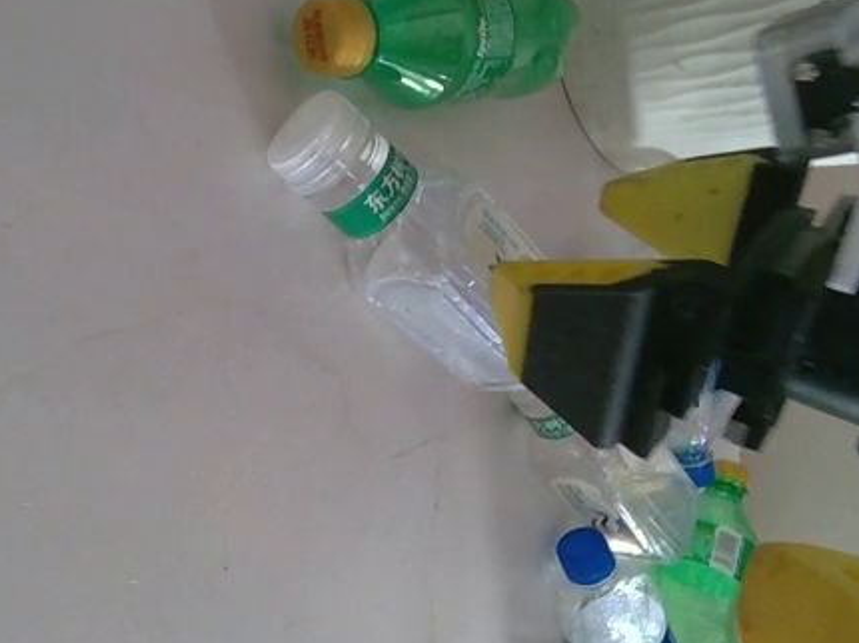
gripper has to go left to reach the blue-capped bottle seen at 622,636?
No.
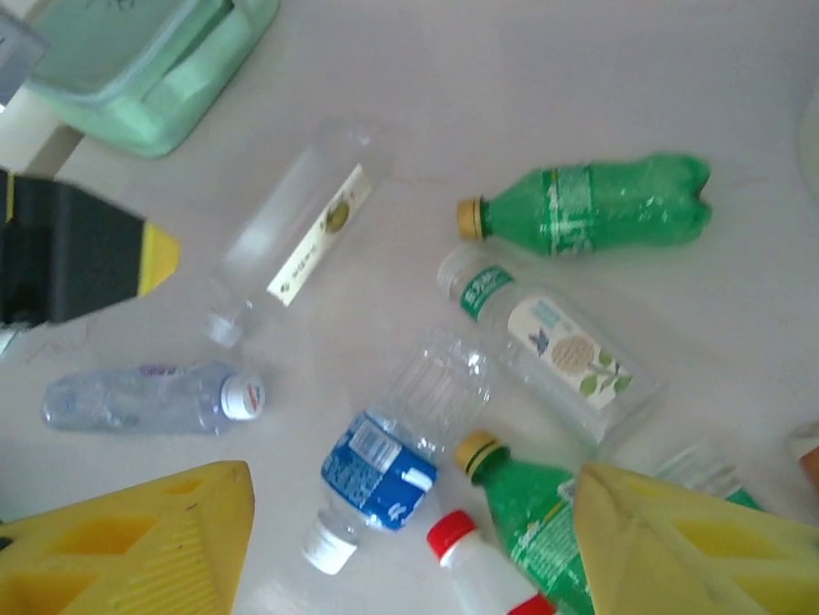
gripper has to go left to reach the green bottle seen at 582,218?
No.
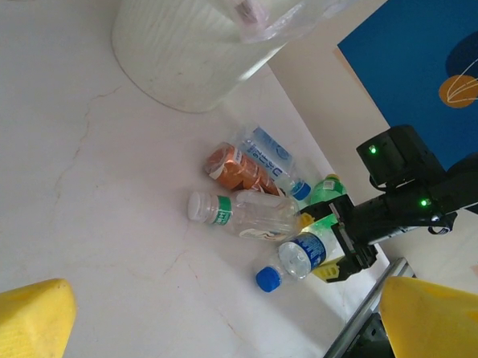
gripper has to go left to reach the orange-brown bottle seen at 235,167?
No.
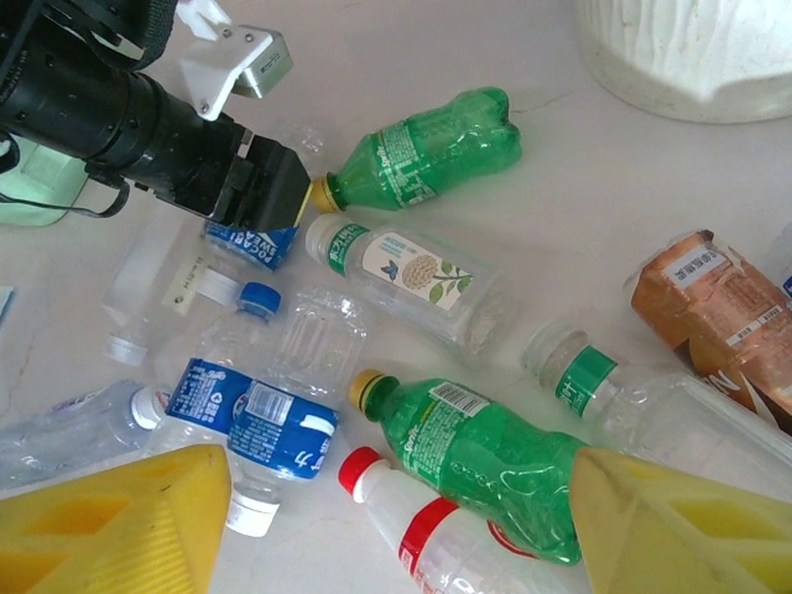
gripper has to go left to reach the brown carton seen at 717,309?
No.
